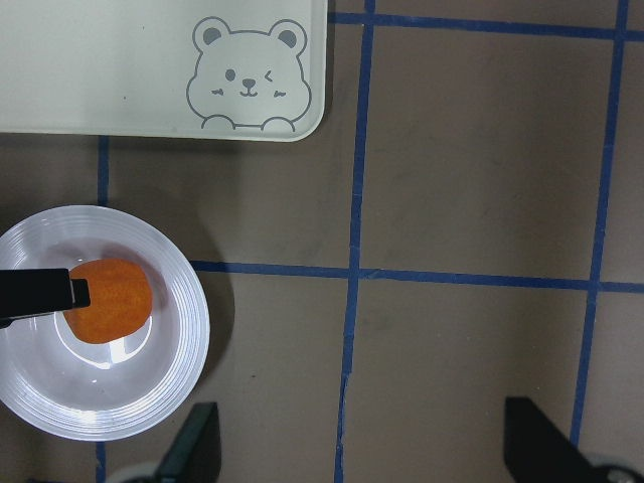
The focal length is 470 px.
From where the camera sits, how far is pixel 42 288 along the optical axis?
0.934ft

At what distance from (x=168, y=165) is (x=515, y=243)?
1.131 feet

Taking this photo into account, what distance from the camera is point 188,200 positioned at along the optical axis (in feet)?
1.472

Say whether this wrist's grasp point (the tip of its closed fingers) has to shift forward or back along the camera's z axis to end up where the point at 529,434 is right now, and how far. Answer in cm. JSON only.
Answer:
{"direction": "back", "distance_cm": 3.1}

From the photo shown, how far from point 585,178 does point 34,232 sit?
518 mm

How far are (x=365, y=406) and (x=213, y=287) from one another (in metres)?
0.195

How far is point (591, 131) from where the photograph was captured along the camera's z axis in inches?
17.48

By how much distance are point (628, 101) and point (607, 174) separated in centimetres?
7.2

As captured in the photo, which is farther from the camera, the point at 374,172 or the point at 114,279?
the point at 374,172

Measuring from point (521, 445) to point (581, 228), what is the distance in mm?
380

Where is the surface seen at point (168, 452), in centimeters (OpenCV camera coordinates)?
(-4.0, 5.4, 11.7)

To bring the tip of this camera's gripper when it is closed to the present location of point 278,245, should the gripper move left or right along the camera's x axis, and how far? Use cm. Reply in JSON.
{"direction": "left", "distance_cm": 5.9}

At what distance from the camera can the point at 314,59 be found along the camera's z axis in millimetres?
432

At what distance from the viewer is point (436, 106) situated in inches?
17.35

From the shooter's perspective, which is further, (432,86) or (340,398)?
(340,398)

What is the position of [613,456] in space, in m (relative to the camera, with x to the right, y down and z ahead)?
(0.297, 0.227, 0.480)

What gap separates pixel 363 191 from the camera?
0.449 meters

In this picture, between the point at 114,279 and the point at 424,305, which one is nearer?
the point at 114,279

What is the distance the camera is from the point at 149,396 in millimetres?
452

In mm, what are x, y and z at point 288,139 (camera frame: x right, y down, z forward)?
(-37, -92, 434)

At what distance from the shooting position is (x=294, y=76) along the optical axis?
17.11 inches

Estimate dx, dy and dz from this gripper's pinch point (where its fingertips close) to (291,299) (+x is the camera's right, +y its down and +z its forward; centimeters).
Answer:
(-4.7, 0.0, 30.0)

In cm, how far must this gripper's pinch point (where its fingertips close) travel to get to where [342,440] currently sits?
34.9

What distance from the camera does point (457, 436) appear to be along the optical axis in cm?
47.7

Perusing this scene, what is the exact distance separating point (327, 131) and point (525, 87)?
0.630 feet
